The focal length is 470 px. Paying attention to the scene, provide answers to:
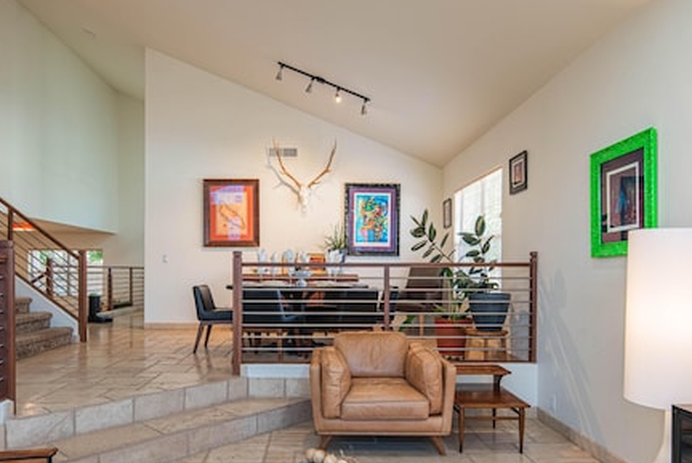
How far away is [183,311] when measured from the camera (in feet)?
21.4

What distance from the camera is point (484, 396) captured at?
3.50m

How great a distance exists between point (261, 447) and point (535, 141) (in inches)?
130

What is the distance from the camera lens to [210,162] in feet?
22.1

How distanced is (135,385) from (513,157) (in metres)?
3.88

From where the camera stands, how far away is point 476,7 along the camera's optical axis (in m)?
3.31

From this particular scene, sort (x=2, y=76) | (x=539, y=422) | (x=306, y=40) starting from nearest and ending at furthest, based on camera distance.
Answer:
(x=539, y=422) → (x=306, y=40) → (x=2, y=76)

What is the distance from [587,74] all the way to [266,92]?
14.6 feet

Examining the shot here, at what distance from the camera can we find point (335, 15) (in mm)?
4165

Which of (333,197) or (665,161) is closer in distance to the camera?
(665,161)

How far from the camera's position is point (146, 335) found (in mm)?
6048

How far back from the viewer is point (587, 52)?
340 centimetres

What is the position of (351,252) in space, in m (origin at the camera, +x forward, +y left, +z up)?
(6.95, -0.07, -0.33)

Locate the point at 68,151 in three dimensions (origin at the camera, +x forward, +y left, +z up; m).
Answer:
(7.98, 4.76, 1.35)

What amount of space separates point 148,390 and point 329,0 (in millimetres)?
3370

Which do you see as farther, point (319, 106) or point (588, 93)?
point (319, 106)

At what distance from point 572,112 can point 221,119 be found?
477 cm

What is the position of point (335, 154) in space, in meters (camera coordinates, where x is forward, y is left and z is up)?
(7.04, 0.17, 1.10)

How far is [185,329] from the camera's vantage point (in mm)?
6474

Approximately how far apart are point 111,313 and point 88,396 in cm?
545

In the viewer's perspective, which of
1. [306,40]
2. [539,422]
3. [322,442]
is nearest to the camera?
[322,442]

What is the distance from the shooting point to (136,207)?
391 inches

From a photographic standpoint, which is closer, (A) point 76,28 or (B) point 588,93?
(B) point 588,93
